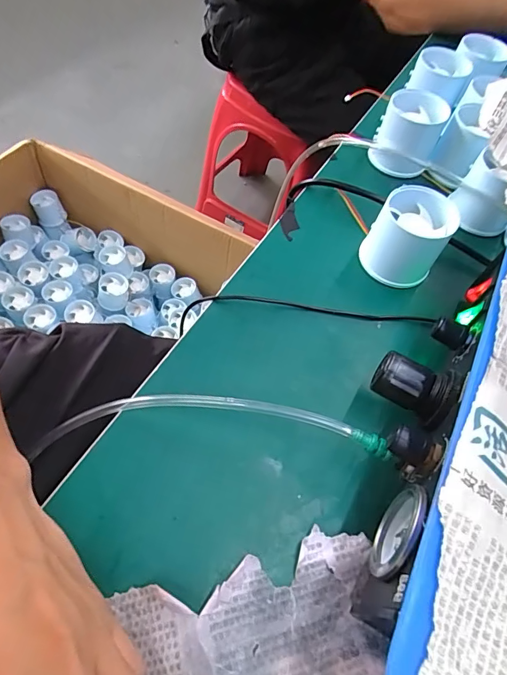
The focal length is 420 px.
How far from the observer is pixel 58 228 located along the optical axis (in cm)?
90.3

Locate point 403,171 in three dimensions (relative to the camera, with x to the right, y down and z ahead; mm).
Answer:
(134, -148, 379)

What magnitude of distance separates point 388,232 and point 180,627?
264 millimetres

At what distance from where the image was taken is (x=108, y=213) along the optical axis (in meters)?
0.860

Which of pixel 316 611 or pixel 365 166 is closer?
pixel 316 611

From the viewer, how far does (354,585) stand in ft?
0.706

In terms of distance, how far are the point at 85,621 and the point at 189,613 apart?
0.046 m

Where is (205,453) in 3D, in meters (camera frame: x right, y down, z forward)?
(-0.028, 0.067, 0.244)

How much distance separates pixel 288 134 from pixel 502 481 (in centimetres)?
91.5

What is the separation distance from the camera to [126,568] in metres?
0.208

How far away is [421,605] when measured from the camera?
0.434ft

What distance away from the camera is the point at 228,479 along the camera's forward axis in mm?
238

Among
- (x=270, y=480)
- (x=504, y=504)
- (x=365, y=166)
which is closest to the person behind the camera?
(x=504, y=504)

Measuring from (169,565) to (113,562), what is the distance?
2.7 cm

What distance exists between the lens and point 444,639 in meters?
0.126

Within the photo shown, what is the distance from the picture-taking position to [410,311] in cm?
31.4

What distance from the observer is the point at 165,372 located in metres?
0.270

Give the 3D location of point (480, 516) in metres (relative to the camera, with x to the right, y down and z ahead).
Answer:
(0.079, 0.062, 0.147)

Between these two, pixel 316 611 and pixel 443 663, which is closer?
pixel 443 663

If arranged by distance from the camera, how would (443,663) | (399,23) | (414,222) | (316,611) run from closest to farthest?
(443,663) → (316,611) → (414,222) → (399,23)

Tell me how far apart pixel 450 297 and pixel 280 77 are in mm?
691

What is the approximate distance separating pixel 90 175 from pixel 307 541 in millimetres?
792

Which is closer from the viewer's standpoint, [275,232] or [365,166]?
[275,232]
